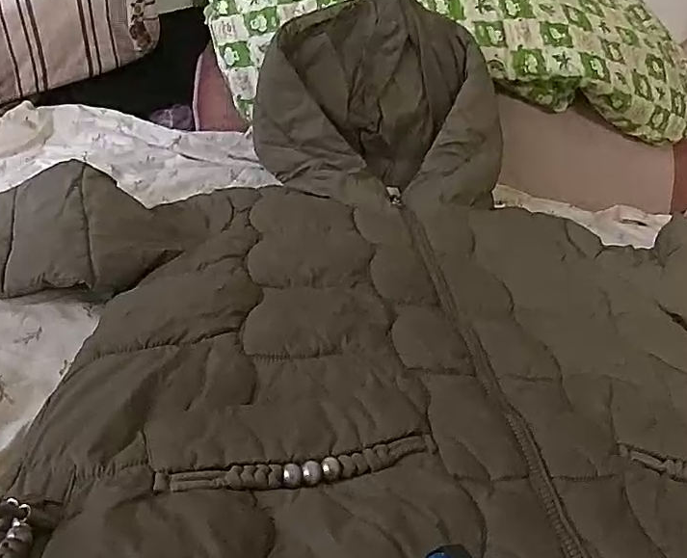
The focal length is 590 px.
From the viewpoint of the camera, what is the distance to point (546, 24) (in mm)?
700

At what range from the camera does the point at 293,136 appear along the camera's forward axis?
64.2 cm

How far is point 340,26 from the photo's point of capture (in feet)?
2.136

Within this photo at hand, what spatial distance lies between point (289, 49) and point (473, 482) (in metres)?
0.520

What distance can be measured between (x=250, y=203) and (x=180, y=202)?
0.240 feet

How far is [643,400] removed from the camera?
360 mm

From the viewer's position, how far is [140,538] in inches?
8.21

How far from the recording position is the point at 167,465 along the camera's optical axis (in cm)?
25.1

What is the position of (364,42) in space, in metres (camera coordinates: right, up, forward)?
(0.039, 0.275, 0.659)

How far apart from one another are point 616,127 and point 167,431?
799 mm

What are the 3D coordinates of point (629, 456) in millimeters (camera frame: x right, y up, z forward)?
(175, -92, 311)

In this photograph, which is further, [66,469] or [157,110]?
[157,110]

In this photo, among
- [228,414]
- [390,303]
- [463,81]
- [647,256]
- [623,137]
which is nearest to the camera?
[228,414]

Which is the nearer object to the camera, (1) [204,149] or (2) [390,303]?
(2) [390,303]

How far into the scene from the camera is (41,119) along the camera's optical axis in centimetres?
72.4

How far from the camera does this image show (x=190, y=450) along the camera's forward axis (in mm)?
260

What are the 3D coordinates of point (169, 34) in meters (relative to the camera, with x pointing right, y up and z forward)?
(-0.238, 0.379, 0.819)

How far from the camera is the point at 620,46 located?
2.402 feet

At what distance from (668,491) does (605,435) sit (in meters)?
0.054

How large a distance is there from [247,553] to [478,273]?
0.359 m

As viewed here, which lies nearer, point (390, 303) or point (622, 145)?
point (390, 303)

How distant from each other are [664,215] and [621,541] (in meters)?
0.707

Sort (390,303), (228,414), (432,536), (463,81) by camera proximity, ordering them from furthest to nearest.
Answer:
(463,81) > (390,303) > (228,414) > (432,536)
